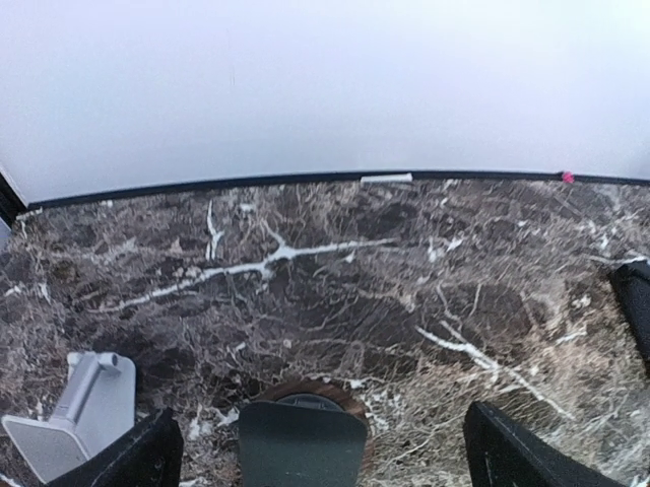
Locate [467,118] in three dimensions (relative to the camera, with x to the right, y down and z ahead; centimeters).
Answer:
(16.7, -14.0, 34.3)

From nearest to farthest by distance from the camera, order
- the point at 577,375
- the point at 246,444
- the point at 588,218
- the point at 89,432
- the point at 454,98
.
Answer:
the point at 246,444
the point at 89,432
the point at 577,375
the point at 454,98
the point at 588,218

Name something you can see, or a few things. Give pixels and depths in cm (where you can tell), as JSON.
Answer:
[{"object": "dark empty stand plate", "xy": [301, 443], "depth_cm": 16.3}, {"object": "white stand", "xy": [81, 417]}]

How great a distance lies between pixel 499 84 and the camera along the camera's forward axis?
0.306m

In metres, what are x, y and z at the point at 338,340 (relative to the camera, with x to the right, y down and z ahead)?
(0.017, 0.075, 0.265)

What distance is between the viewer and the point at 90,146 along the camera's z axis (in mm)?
326

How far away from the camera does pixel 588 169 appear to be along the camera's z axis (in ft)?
1.354

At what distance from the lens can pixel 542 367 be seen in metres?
0.245

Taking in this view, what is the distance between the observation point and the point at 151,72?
10.68 inches

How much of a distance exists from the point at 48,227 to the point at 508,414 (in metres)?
0.503

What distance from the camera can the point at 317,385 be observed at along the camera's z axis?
244 millimetres

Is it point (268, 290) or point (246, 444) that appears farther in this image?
point (268, 290)

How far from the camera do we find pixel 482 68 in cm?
29.2

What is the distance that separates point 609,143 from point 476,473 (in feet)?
1.720

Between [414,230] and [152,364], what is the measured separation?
0.264 m

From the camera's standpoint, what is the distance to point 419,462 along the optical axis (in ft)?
0.683

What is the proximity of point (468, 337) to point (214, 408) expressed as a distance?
0.209m

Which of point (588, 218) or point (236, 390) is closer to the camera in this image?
point (236, 390)
